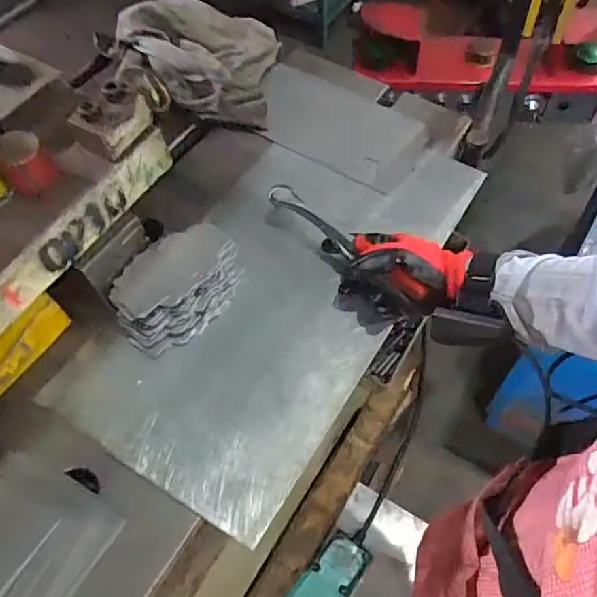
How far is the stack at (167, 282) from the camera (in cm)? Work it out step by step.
Opposite edges: (127, 337), (233, 241)
Physical size ≈ 14.8 cm
Size in the image = sqrt((233 - 127)^2 + (337 - 241)^2) = 143 px
Focal length ≈ 530 px
Distance = focal length * physical size / size in the image = 530 * 14.8 / 143 = 54.9 cm
